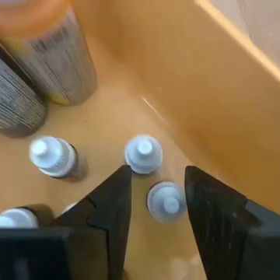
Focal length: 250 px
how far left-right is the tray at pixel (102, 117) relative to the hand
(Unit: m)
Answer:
0.031 metres left, approximately.
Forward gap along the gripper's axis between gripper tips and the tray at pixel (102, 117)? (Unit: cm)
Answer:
5.6 centimetres along the approach axis.
